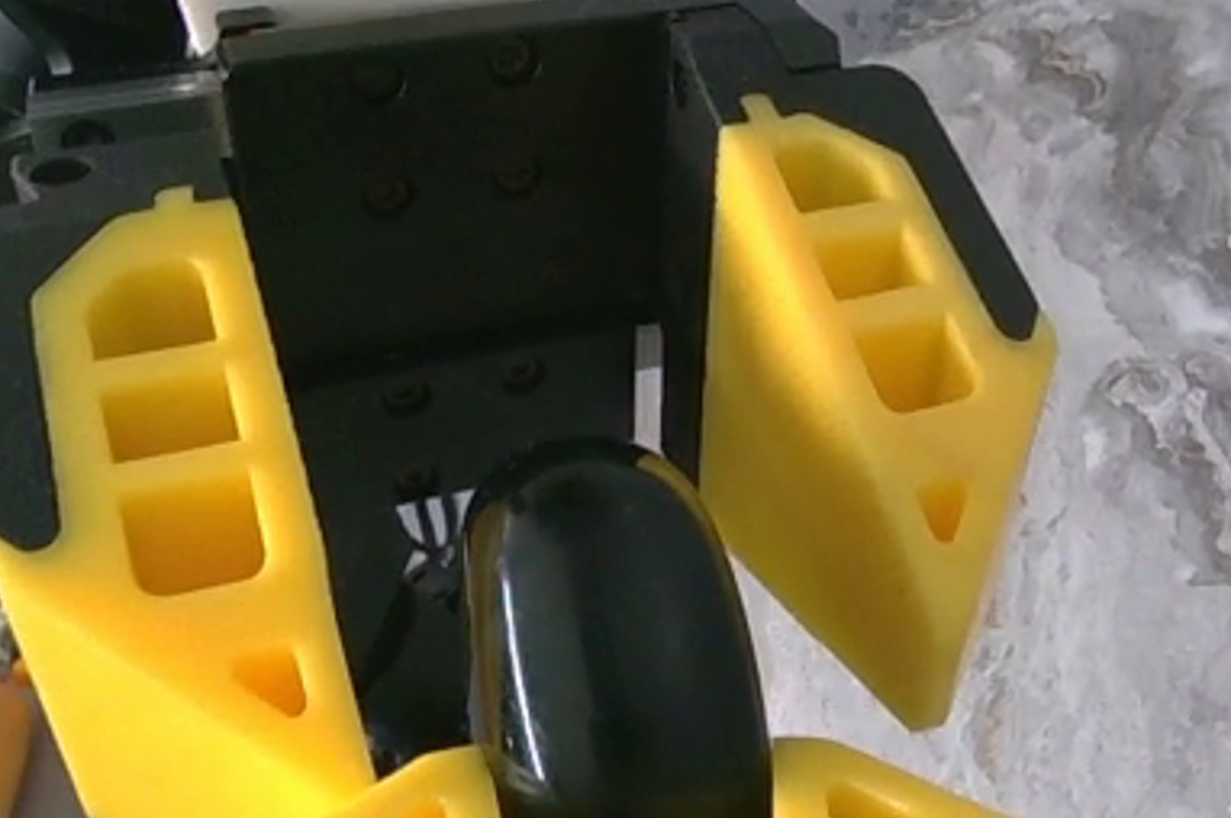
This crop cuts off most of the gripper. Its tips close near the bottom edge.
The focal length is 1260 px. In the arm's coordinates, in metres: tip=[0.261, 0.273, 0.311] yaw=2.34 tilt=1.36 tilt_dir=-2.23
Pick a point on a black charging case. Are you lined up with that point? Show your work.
Black charging case: pixel (620, 806)
Going straight down, the gripper lands at: (637, 815)
Gap right in the image ≈ 0.007 m
Gap up in the image ≈ -0.007 m
Image right, in the arm's axes = (cos(yaw), sin(yaw)) = (cos(2.34), sin(2.34)) = (-0.696, 0.718)
Image up, in the arm's axes = (-sin(yaw), cos(yaw)) = (-0.718, -0.696)
Move = gap right · image right + gap up · image up = 0.007 · (-0.696, 0.718) + (-0.007) · (-0.718, -0.696) = (0.000, 0.010) m
Target = tip + move = (0.261, 0.273) + (0.000, 0.010) = (0.261, 0.283) m
Distance to move = √(0.000² + 0.010²) = 0.010 m
Lined up (within 0.02 m)? 0.010 < 0.02, so yes
